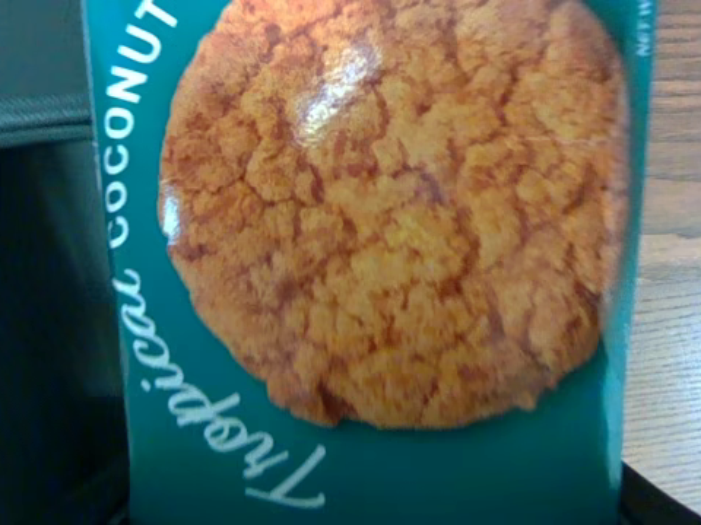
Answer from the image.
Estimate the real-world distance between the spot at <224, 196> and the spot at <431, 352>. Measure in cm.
3.4 centimetres
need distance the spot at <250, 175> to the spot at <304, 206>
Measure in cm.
Somewhere around 0.8 centimetres.
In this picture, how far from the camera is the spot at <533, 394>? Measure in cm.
6.0 centimetres or so.
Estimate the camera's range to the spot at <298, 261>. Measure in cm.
Depth: 6.3 centimetres.
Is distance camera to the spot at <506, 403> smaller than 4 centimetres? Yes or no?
No.
